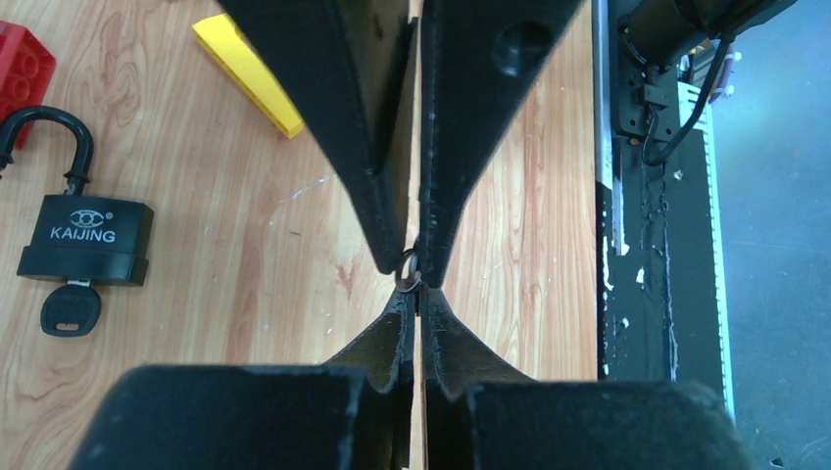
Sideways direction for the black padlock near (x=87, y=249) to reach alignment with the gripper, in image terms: right.
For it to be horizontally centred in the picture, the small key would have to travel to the right.
